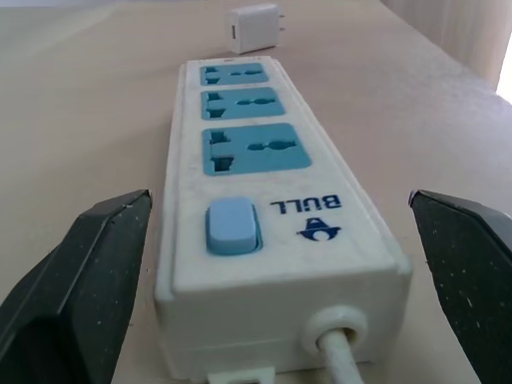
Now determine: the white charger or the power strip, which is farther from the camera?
The white charger.
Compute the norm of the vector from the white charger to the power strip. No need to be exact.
28 cm.
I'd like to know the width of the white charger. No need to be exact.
5 cm.
